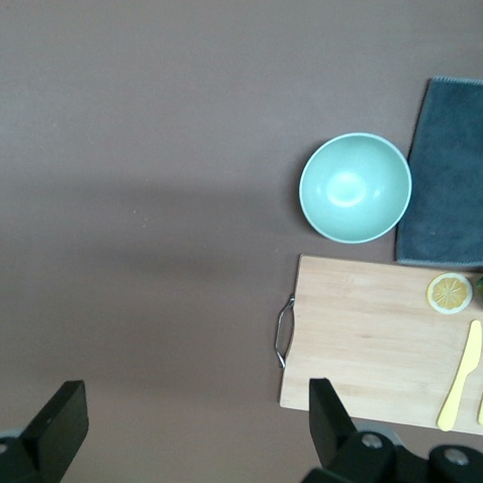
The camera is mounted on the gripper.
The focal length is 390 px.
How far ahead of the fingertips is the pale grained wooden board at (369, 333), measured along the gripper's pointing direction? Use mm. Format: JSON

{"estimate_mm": 374}

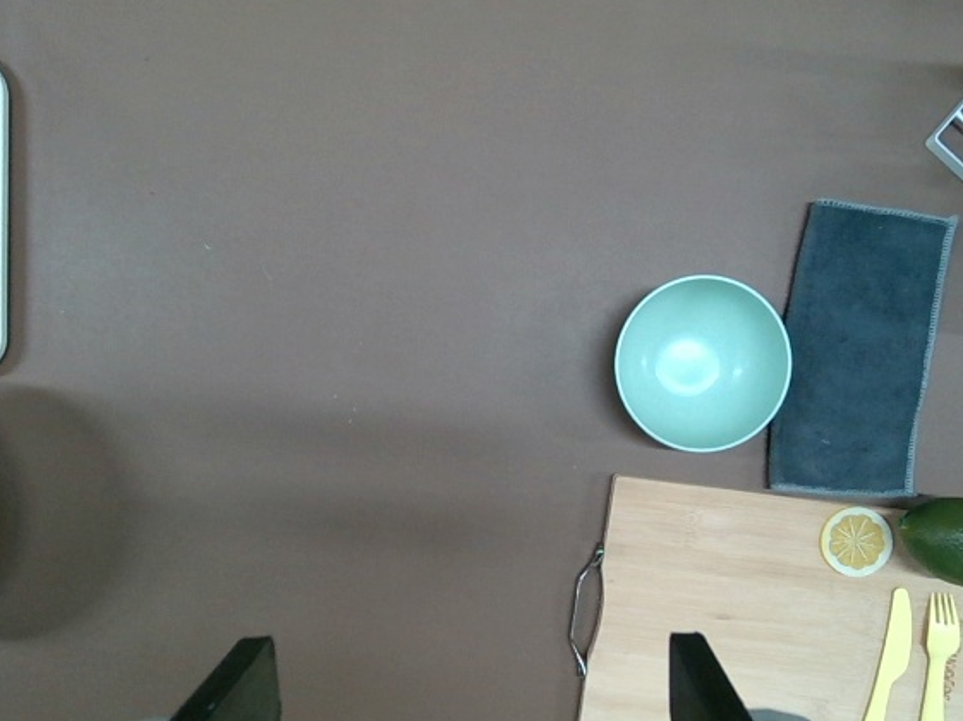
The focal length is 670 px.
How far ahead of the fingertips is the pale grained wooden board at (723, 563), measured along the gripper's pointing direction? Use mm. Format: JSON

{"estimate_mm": 372}

